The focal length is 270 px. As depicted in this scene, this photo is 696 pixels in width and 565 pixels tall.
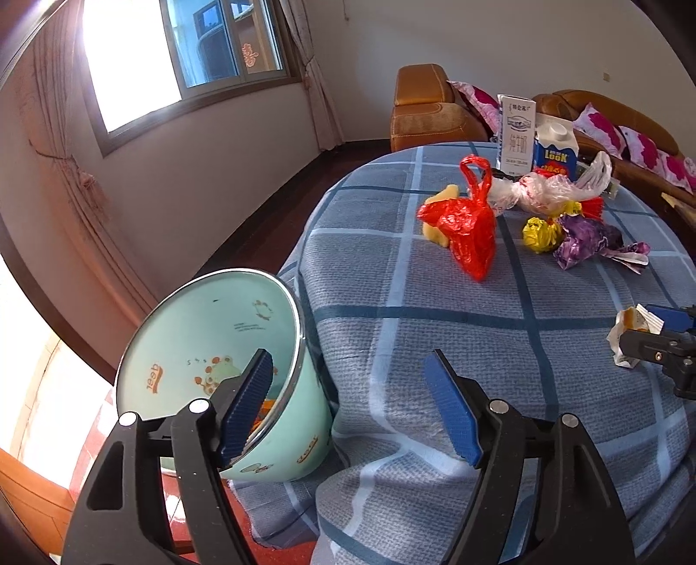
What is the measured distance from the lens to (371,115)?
221.3 centimetres

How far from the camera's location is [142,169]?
0.829 meters

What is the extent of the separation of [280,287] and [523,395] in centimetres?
21.5

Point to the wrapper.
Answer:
(631, 326)

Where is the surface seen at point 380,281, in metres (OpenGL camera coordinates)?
(0.025, 0.003, -0.210)

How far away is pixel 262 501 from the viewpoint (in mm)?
274

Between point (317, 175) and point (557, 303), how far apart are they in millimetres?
2350

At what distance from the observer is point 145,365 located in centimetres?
23.6

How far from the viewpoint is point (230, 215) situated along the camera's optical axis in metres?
1.434

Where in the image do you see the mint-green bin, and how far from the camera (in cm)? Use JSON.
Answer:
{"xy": [209, 348], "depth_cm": 32.8}

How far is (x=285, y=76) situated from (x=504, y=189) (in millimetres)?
2359

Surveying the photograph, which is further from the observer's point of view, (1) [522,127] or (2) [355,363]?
(1) [522,127]

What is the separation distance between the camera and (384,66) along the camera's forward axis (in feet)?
6.009

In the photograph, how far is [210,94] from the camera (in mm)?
1104

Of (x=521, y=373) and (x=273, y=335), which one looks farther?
(x=273, y=335)

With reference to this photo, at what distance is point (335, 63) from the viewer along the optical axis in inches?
73.58

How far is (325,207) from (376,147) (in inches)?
99.46

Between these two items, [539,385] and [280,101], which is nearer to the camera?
[539,385]

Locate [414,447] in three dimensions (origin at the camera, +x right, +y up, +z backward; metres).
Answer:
(0.040, -0.098, -0.138)
